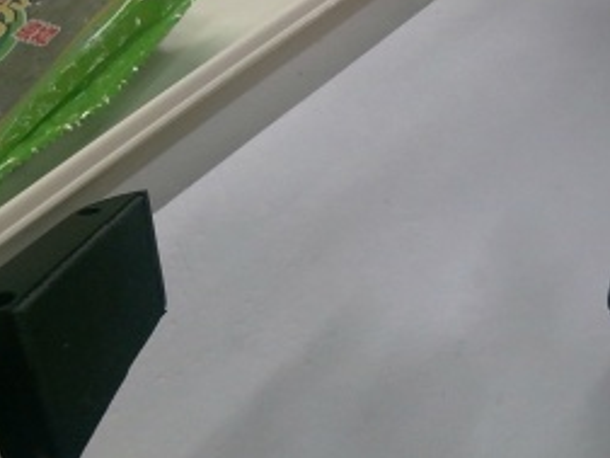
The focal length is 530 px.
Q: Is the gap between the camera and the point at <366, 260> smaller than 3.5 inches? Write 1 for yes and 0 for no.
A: 0
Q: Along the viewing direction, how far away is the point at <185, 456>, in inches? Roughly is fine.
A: Around 5 inches.
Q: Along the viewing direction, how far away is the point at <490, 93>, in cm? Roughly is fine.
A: Around 17 centimetres.
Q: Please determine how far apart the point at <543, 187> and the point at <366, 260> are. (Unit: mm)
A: Around 57 millimetres.
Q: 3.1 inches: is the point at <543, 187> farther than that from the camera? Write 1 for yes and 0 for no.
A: 1
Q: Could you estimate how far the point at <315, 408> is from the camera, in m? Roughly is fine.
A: Around 0.13 metres.
